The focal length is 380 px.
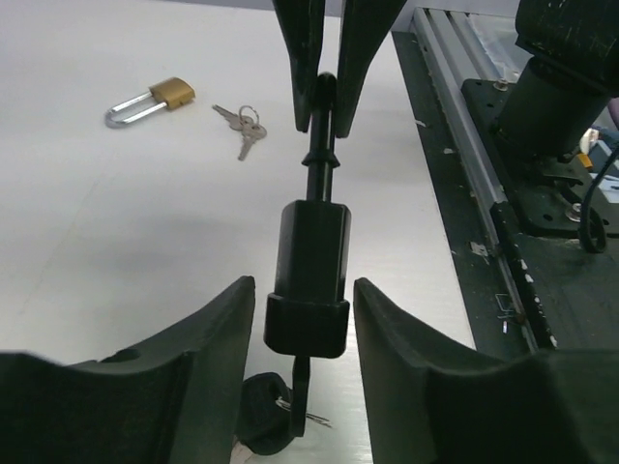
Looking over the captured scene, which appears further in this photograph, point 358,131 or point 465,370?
point 358,131

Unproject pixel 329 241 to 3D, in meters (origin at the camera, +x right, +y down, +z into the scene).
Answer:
(0.005, 0.001, 0.116)

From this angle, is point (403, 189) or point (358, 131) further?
point (358, 131)

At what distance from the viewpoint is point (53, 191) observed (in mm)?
247

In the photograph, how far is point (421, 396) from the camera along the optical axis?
6.2cm

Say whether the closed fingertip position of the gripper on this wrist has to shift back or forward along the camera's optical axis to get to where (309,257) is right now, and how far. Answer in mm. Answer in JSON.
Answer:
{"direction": "back", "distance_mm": 34}

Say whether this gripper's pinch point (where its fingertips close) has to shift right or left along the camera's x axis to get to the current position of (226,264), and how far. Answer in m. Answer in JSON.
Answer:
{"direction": "left", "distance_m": 0.046}

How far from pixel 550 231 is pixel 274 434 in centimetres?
21.8

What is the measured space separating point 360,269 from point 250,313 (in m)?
0.10

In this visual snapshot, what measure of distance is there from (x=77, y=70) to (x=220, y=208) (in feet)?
0.75

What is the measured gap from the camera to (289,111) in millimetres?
329

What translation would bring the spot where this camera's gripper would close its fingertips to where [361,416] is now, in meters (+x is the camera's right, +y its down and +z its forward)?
(0.027, 0.064, 0.024)

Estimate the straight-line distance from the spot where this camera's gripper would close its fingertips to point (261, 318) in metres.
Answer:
0.06

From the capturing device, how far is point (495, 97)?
35.3cm

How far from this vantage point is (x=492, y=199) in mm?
280

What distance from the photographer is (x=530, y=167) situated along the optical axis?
0.28 meters

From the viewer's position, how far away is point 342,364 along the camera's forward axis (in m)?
0.19

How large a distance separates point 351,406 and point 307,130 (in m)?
0.13

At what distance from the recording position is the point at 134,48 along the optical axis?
1.248 feet

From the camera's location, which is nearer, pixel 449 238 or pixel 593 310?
pixel 593 310

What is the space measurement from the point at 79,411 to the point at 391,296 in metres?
0.19

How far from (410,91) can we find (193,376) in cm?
39.7

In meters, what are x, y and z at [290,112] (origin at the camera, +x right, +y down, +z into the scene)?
(-0.019, -0.109, 0.328)

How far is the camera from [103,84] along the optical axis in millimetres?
334

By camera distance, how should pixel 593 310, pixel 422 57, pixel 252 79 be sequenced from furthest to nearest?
pixel 422 57 → pixel 252 79 → pixel 593 310

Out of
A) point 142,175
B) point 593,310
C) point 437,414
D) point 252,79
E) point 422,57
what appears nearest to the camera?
point 437,414

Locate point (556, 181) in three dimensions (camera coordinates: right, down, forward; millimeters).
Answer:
(181, -41, 274)
